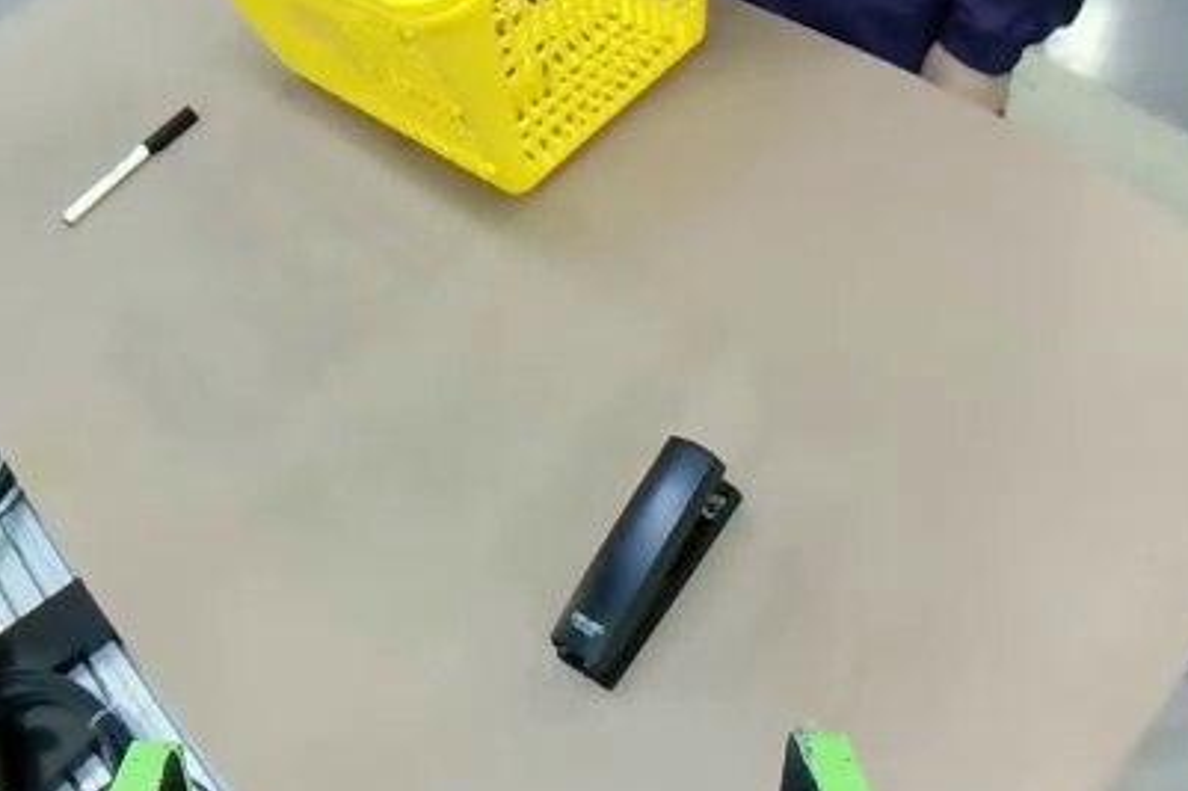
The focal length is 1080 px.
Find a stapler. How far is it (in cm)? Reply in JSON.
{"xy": [647, 555], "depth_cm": 48.0}
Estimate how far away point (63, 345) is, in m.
0.736
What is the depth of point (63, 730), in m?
0.726
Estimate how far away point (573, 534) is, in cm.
54.8
